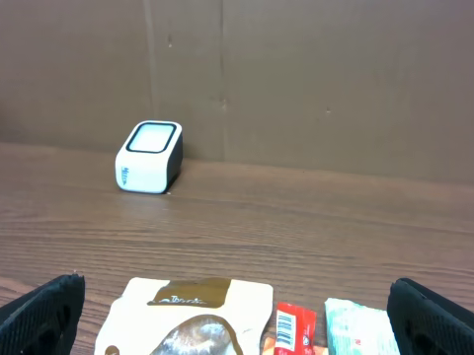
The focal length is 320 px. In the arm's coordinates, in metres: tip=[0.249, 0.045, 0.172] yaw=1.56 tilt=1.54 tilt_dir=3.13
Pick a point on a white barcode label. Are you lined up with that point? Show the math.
White barcode label: at (286, 321)
Going straight down, the gripper lands: below the image
Offset right in the image ≈ 0.041 m
Offset up in the image ≈ 0.110 m
Image right, in the arm's axes = (cos(yaw), sin(yaw)) = (cos(1.56), sin(1.56)) = (0.011, 1.000)
Image up, in the arm's axes = (-sin(yaw), cos(yaw)) = (-1.000, 0.011)
Move = offset right × image right + offset up × image up = 0.041 × (0.011, 1.000) + 0.110 × (-1.000, 0.011) = (-0.110, 0.042) m
Target = tip + move = (0.249, 0.045) + (-0.110, 0.042) = (0.139, 0.087) m
Length of the move = √((-0.110)² + 0.042²) = 0.118 m
Lined up (within 0.02 m)? 0.118 ≥ 0.02, so no
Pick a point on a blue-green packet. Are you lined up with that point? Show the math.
Blue-green packet: at (359, 325)
Going straight down, the gripper lands: below the image
Offset right in the image ≈ 0.105 m
Offset up in the image ≈ 0.118 m
Image right, in the arm's axes = (cos(yaw), sin(yaw)) = (cos(1.56), sin(1.56)) = (0.011, 1.000)
Image up, in the arm's axes = (-sin(yaw), cos(yaw)) = (-1.000, 0.011)
Move = offset right × image right + offset up × image up = 0.105 × (0.011, 1.000) + 0.118 × (-1.000, 0.011) = (-0.117, 0.106) m
Target = tip + move = (0.249, 0.045) + (-0.117, 0.106) = (0.132, 0.151) m
Length of the move = √((-0.117)² + 0.106²) = 0.158 m
Lined up (within 0.02 m)? 0.158 ≥ 0.02, so no
